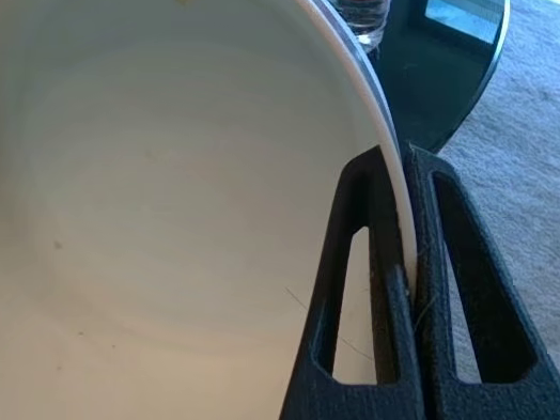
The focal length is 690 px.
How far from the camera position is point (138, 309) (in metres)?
0.19

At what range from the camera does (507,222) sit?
3.441 feet

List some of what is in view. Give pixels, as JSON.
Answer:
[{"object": "plain white deep round dish", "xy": [64, 169]}]

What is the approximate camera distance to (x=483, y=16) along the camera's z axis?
2.080ft

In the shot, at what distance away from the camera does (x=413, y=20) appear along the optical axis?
2.054 ft

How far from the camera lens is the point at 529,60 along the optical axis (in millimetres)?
1315

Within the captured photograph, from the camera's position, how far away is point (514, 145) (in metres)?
1.16

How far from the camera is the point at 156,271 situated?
0.19 metres
